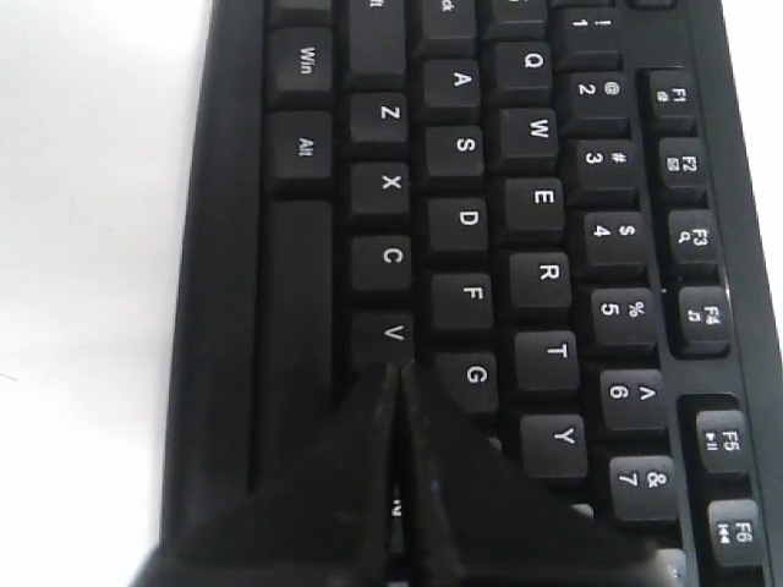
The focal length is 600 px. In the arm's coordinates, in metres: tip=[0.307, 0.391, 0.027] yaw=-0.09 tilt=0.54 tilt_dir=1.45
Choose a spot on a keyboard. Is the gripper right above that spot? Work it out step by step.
Keyboard: at (496, 192)
Going straight down, the gripper lands at: (394, 431)
Offset right in the picture ≈ 0.025 m
Offset up in the picture ≈ 0.057 m
Picture right, in the arm's axes = (cos(yaw), sin(yaw)) = (cos(-0.09), sin(-0.09)) = (0.996, -0.090)
Picture up, in the arm's axes = (-sin(yaw), cos(yaw)) = (0.090, 0.996)
Move = offset right * picture right + offset up * picture up = 0.025 * (0.996, -0.090) + 0.057 * (0.090, 0.996) = (0.030, 0.055) m
Goal = tip + move = (0.307, 0.391) + (0.030, 0.055) = (0.337, 0.446) m
Distance to move = sqrt(0.030^2 + 0.055^2) = 0.063 m
Lined up (within 0.02 m)? 0.063 >= 0.02, so no
